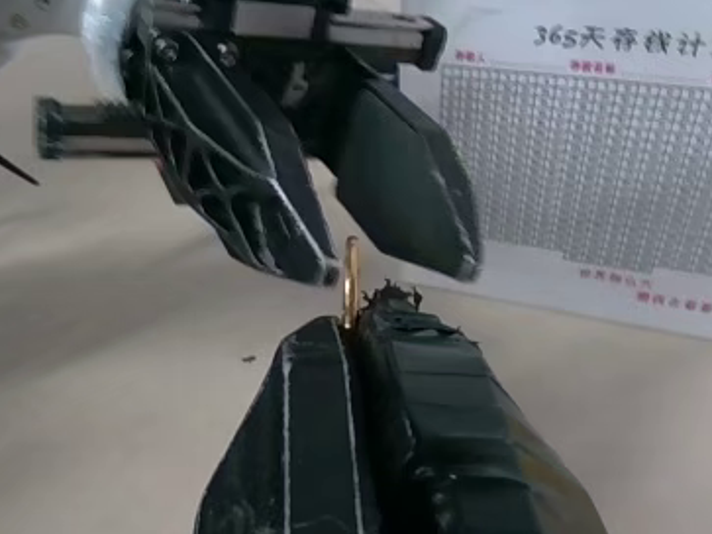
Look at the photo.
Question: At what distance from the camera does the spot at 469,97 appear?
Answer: 285 mm

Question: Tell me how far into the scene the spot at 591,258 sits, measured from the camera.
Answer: 312 mm

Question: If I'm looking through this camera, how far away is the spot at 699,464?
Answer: 280 mm

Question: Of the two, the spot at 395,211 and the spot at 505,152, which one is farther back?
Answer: the spot at 505,152

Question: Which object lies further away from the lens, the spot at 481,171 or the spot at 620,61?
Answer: the spot at 481,171

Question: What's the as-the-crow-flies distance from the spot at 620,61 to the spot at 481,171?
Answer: 63 mm

